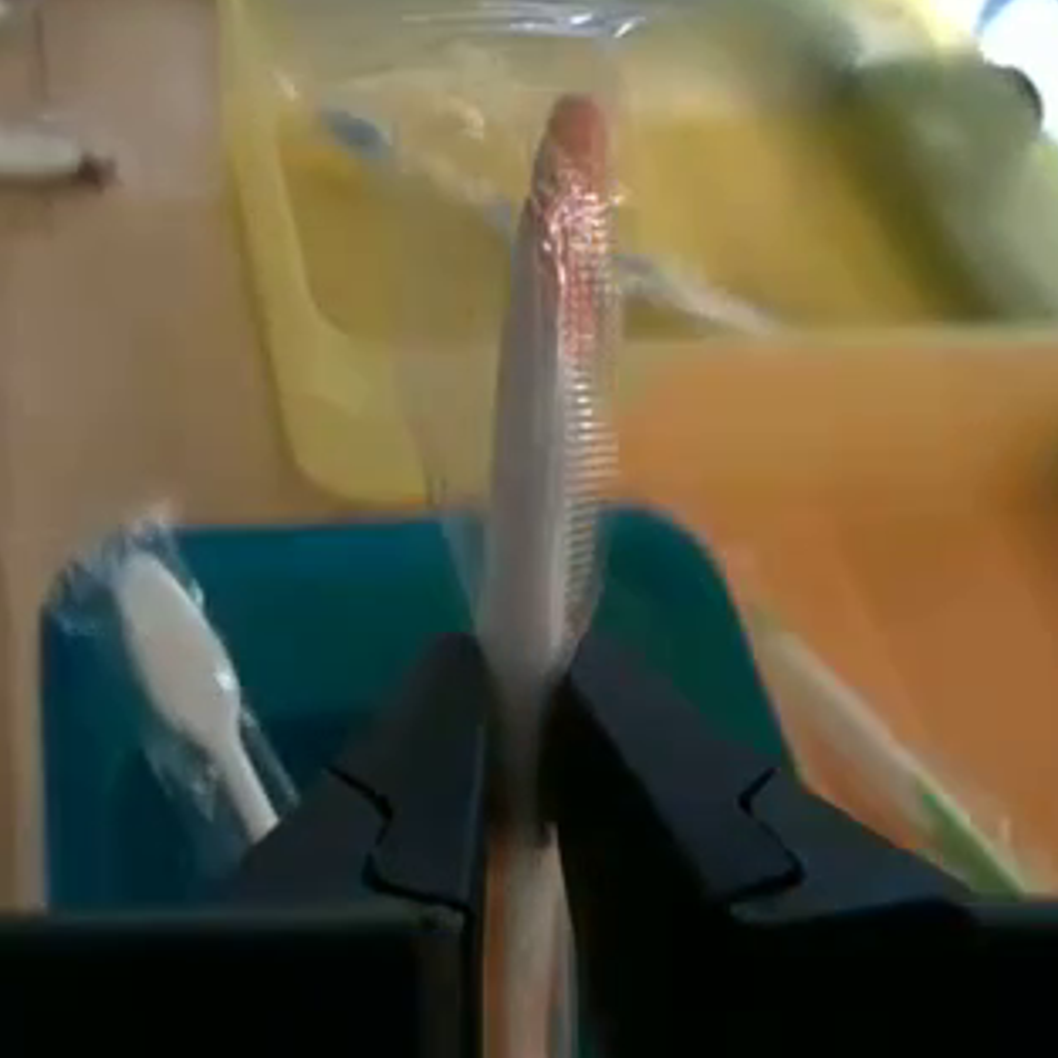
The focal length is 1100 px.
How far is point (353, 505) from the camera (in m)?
0.283
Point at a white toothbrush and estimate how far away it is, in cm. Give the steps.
Location: (187, 674)
Edge pixels: (159, 714), (234, 676)
Apparent size = sqrt((234 - 159)^2 + (714 - 676)^2) = 84 px
Real size: about 1.3 cm
Distance from the camera = focal length * real size / apparent size = 1100 * 1.3 / 84 = 17.0 cm
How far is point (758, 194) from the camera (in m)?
0.403
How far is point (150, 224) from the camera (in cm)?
32.7
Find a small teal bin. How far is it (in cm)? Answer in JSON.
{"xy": [329, 596], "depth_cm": 21.5}
